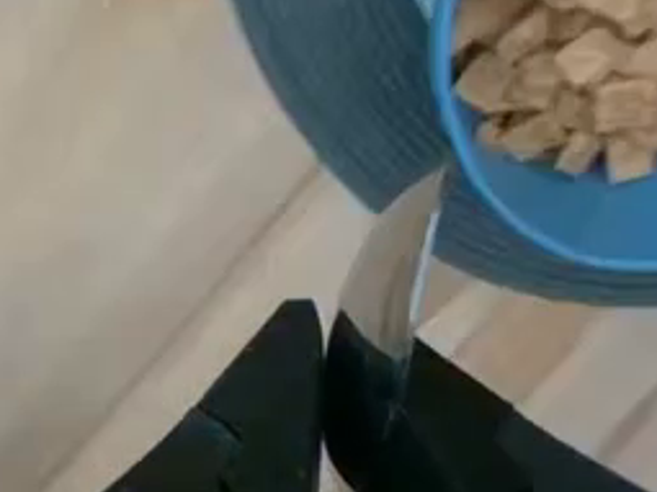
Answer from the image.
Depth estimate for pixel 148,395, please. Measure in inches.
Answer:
Close to 14 inches.
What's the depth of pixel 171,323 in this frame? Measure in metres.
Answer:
0.34 metres or so.
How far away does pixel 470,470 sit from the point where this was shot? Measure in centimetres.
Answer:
That's 7 centimetres.
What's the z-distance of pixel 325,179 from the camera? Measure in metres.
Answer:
Close to 0.33 metres.
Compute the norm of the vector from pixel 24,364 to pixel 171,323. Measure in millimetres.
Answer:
Roughly 62 millimetres.
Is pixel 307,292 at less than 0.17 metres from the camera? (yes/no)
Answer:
No
